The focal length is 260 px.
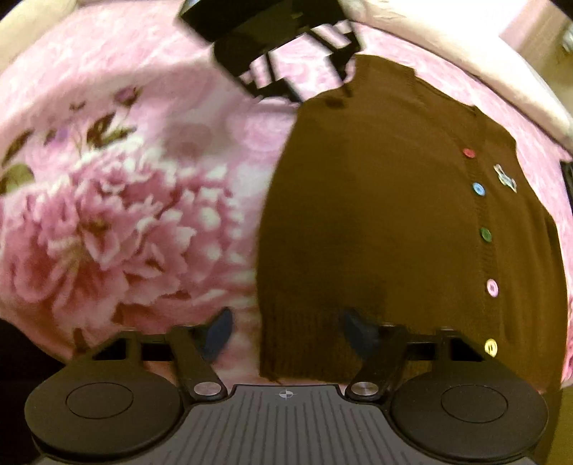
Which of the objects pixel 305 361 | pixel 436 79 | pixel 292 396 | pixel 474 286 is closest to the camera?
pixel 292 396

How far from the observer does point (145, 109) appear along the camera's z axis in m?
0.23

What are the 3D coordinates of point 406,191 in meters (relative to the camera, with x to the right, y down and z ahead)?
(0.120, -0.052, 0.227)

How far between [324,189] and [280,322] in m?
0.11

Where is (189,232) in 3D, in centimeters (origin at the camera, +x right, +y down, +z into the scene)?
(-6.7, -1.0, 19.0)

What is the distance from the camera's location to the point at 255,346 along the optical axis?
167 mm

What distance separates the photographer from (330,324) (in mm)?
153

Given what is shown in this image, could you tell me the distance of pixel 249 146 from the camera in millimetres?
227

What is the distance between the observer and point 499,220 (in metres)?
0.25

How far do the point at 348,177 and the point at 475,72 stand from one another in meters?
0.63

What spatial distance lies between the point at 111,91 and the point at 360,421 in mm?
375

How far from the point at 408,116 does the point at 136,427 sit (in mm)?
370

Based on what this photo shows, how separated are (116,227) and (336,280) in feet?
0.57

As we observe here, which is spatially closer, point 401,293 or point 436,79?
point 401,293

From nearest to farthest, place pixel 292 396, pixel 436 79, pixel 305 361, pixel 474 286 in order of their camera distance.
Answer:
pixel 292 396, pixel 305 361, pixel 474 286, pixel 436 79

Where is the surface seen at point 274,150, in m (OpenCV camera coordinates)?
(-0.005, -0.087, 0.230)

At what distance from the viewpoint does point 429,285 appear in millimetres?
197

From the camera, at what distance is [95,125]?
0.22 metres

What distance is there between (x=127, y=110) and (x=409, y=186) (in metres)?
0.31

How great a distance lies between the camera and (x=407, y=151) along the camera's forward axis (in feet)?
0.82

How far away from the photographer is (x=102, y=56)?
26.9cm

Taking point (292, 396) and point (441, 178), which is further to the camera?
point (441, 178)

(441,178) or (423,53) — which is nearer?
(441,178)
